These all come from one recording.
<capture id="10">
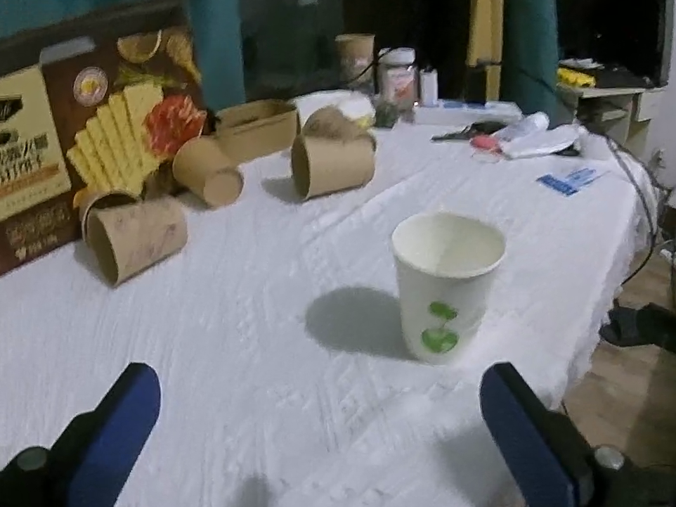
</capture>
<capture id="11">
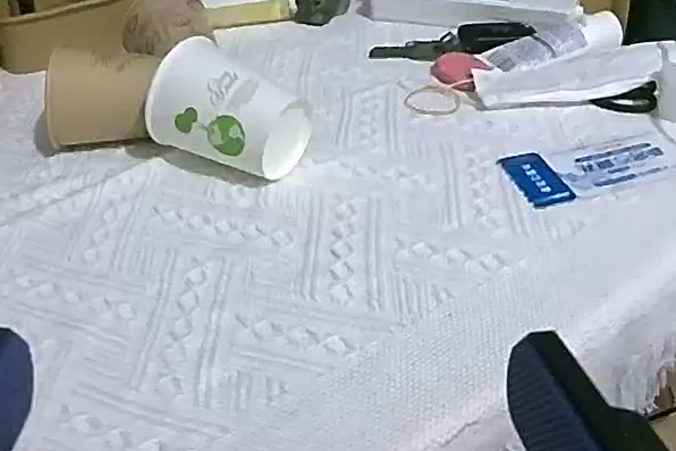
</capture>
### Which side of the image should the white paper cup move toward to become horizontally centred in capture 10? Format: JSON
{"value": "left"}

